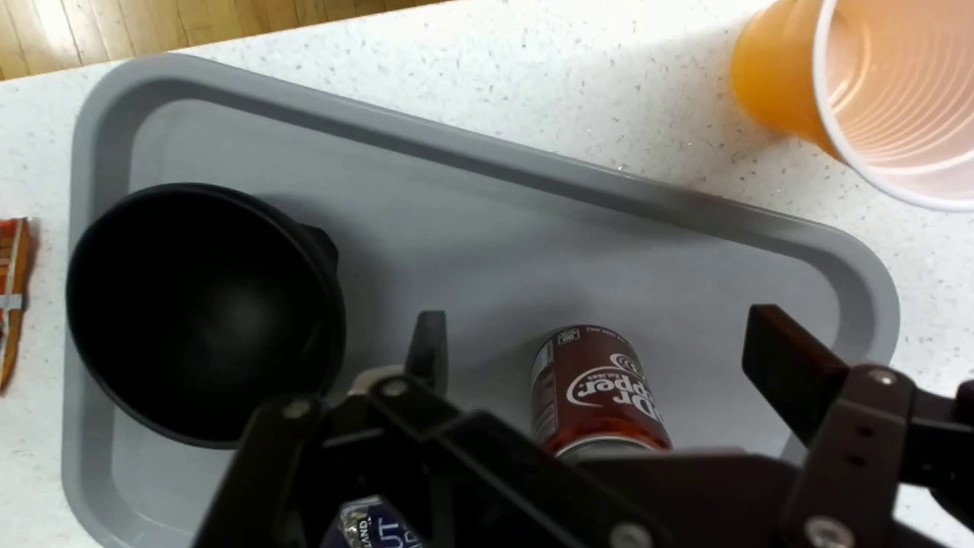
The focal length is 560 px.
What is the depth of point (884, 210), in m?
0.270
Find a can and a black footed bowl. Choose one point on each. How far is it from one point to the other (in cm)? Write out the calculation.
Can: at (597, 388), depth ≈ 22.6 cm
Black footed bowl: at (206, 320), depth ≈ 28.7 cm
Difference across the image ≈ 19.2 cm
Depth difference = 28.7 - 22.6 = 6.1 cm
Straight-line distance = sqrt(difference across the image^2 + depth difference^2) = sqrt(19.2^2 + 6.1^2) = 20.1 cm
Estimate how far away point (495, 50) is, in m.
0.262
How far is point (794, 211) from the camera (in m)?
0.273
